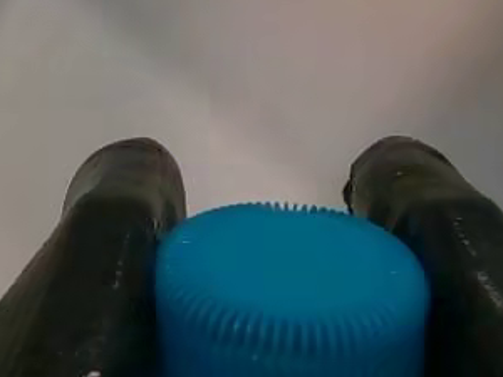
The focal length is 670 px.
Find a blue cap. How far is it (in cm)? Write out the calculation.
Location: (294, 309)
Edges: (160, 340), (421, 340)
Apparent size = 421 - 160 = 261 px
Real size ≈ 2.5 cm
Depth = focal length * real size / apparent size = 670 * 2.5 / 261 = 6.4 cm
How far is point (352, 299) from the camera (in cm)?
6.4
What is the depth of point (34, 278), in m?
0.065
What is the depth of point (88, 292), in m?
0.064
